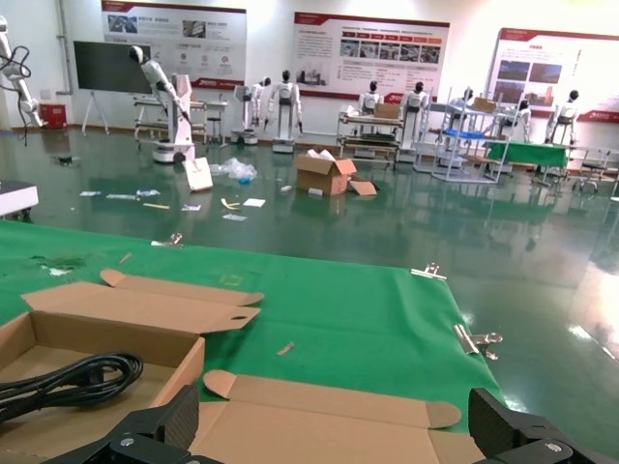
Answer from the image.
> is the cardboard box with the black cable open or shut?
It's open.
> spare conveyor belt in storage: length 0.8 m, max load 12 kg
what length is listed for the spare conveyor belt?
0.8 m
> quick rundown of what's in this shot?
A green-covered table with cardboard and a coiled black cable is in front, with a row of white robots, carts and some litter on a shiny green floor behind it.
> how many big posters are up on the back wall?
There are three big posters on the back wall.
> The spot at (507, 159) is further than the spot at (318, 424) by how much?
497 cm
